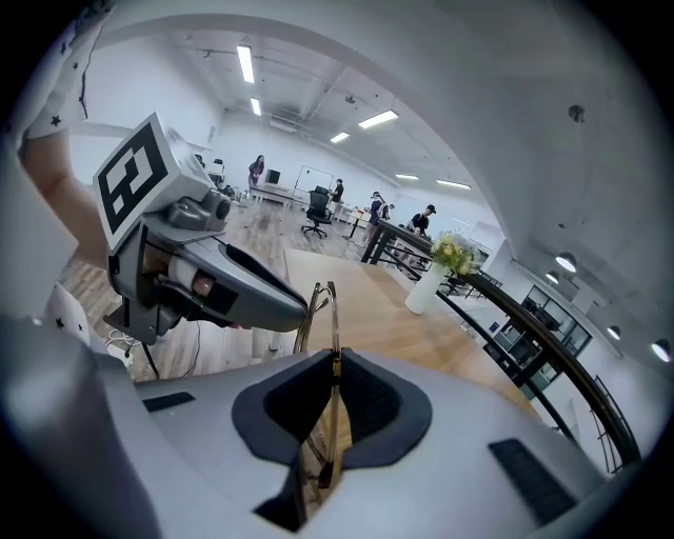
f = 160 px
1. Can you tell me which is farther away, pixel 295,145 or pixel 401,139?
pixel 295,145
2. Tell me the distance from the viewpoint to pixel 336,148.
roughly 5.00m
3. Judging from the image, how far is pixel 295,145 from pixel 401,139?
roughly 3.57m
4. Pixel 228,274 — depth?
roughly 0.08m
5. Compared with pixel 455,236, is pixel 375,262 closer to the camera?
no
6. How far is pixel 416,140 from me, looking through this camera?
roughly 3.17m
7. how far between pixel 228,274 and pixel 375,262
roughly 1.53m
